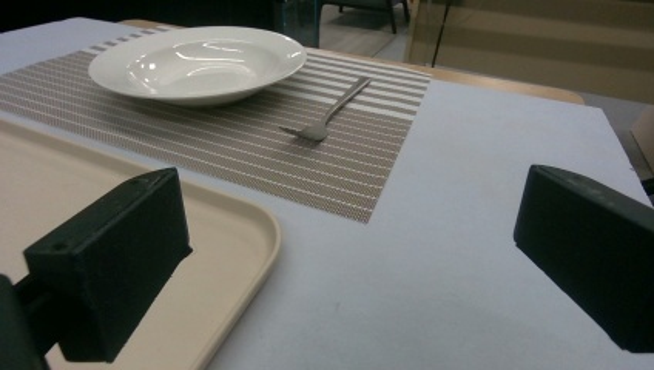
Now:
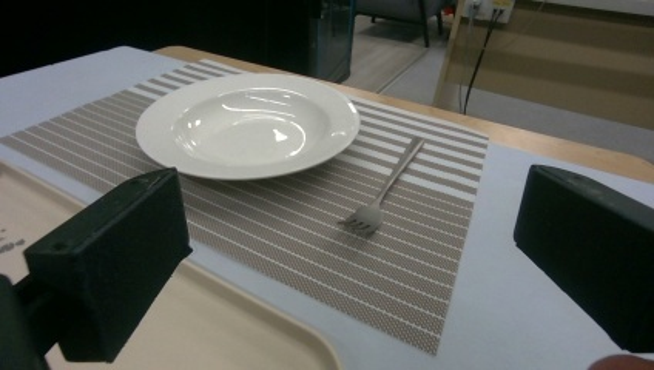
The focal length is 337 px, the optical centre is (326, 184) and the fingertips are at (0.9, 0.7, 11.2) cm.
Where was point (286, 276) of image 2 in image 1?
[235, 177]
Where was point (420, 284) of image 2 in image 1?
[357, 177]
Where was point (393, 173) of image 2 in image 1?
[338, 102]
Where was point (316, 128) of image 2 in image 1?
[265, 68]
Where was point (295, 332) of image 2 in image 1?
[240, 208]
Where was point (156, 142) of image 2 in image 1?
[109, 77]
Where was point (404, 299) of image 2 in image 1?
[343, 188]
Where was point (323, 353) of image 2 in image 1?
[264, 220]
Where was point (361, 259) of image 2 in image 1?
[305, 163]
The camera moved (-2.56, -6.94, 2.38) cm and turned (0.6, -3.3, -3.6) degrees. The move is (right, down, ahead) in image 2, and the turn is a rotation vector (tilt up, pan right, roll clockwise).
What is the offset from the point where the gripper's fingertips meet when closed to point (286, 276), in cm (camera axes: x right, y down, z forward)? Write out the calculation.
Same point in image 1: (235, 177)
Lens distortion: small
With the camera's turn undone = (235, 177) rotated by (-0.6, 3.3, 3.6) degrees = (256, 176)
Parallax in y = 176 − 276 = -100 px
Pixels from centre = 176 − 184 = -8 px
Depth = (focal length × move down − pixels from centre × move ahead) ÷ parallax = (337 × (-6.94) − (-8) × 2.38) ÷ (-100) = (-2338.78 − (-19.04)) ÷ (-100) = -2319.74 ÷ (-100) = 23.2 cm
Right of the camera = (x − centre x) × depth ÷ focal length = (286 − 326) × 23.2 ÷ 337 = -2.8 cm
Down from the camera = (y − centre y) × depth ÷ focal length = (276 − 184) × 23.2 ÷ 337 = 6.3 cm
From the fingertips = (right, down, depth) − fingertips = (-2.8, 6.3, 23.2) − (0.9, 0.7, 11.2) = (-3.7, 5.6, 12.0) cm
Would the fingertips close on that exact spot? no
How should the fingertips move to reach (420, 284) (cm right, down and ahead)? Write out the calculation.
Same point in image 1: (357, 177)
Lens distortion: small
With the camera's turn undone = (357, 177) rotated by (-0.6, 3.3, 3.6) degrees = (377, 183)
Parallax in y = 183 − 284 = -101 px
Pixels from centre = 183 − 184 = -1 px
Depth = (focal length × move down − pixels from centre × move ahead) ÷ parallax = (337 × (-6.94) − (-1) × 2.38) ÷ (-101) = (-2338.78 − (-2.38)) ÷ (-101) = -2336.4 ÷ (-101) = 23.1 cm
Right of the camera = (x − centre x) × depth ÷ focal length = (420 − 326) × 23.1 ÷ 337 = 6.4 cm
Down from the camera = (y − centre y) × depth ÷ focal length = (284 − 184) × 23.1 ÷ 337 = 6.9 cm
From the fingertips = (right, down, depth) − fingertips = (6.4, 6.9, 23.1) − (0.9, 0.7, 11.2) = (5.5, 6.2, 11.9) cm
Would the fingertips close on that exact spot? no
